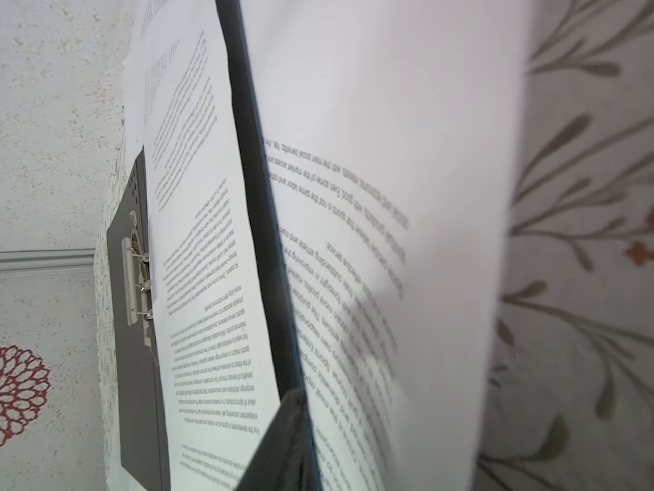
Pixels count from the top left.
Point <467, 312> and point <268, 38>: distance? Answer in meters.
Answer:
0.137 m
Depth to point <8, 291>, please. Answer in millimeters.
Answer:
753 mm
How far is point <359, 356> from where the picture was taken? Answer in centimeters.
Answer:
11.0 cm
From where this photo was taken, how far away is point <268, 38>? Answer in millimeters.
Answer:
149 mm
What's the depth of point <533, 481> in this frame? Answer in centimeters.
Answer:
7.1 cm
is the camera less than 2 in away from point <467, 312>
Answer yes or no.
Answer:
No
